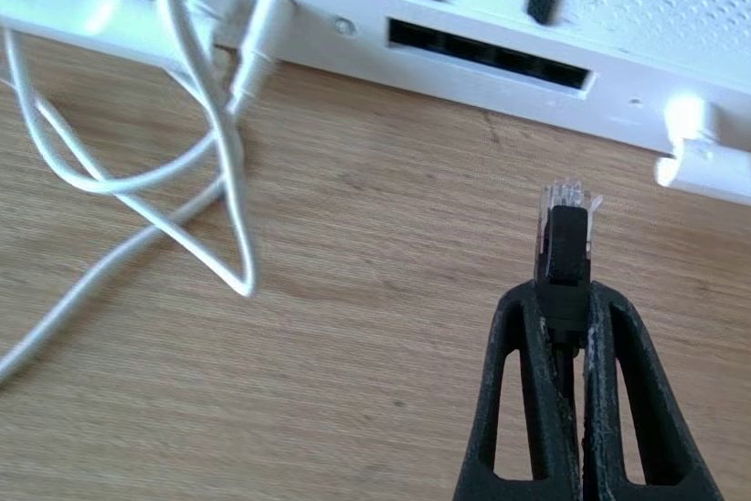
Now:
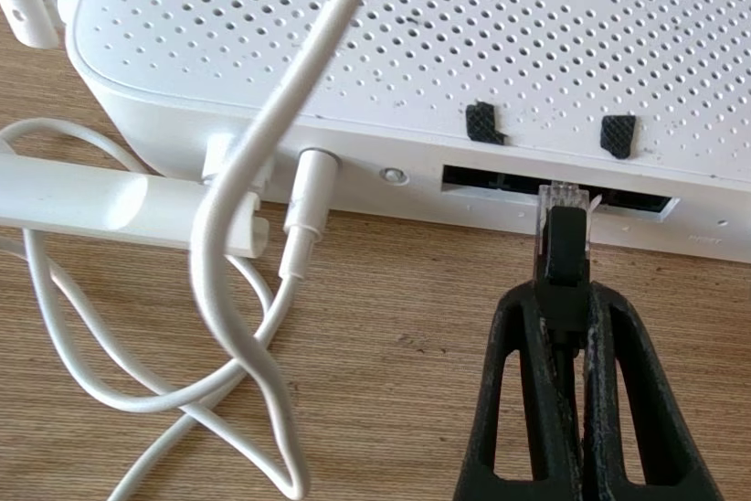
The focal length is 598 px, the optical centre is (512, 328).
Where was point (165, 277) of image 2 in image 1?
[134, 100]
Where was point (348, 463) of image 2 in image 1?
[282, 270]
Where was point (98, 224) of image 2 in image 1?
[74, 29]
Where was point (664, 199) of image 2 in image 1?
[584, 73]
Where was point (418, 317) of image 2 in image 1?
[358, 160]
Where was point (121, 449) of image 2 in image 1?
[83, 235]
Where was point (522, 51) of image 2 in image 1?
out of view
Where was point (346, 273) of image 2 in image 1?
[298, 116]
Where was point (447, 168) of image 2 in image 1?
[391, 22]
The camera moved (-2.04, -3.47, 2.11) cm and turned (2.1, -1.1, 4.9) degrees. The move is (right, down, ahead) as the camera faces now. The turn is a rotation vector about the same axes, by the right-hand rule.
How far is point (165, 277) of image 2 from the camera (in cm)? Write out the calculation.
Same point in image 1: (134, 100)
Lens distortion: small
Corrected for the turn = (134, 100) rotated by (-2.1, 1.1, -4.9) degrees = (138, 159)
Disparity in y = 159 - 277 = -118 px
Pixels from centre = 159 - 328 = -169 px
Depth = (focal length × move down - pixels from centre × move ahead) / disparity = (598 × (-3.47) - (-169) × 2.11) / (-118) = (-2075.06 - (-356.59)) / (-118) = -1718.47 / (-118) = 14.6 cm
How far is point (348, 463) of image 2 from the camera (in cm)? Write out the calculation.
Same point in image 1: (282, 270)
Lens distortion: small
Corrected for the turn = (282, 270) rotated by (-2.1, 1.1, -4.9) degrees = (292, 312)
Disparity in y = 312 - 463 = -151 px
Pixels from centre = 312 - 328 = -16 px
Depth = (focal length × move down - pixels from centre × move ahead) / disparity = (598 × (-3.47) - (-16) × 2.11) / (-151) = (-2075.06 - (-33.76)) / (-151) = -2041.3 / (-151) = 13.5 cm
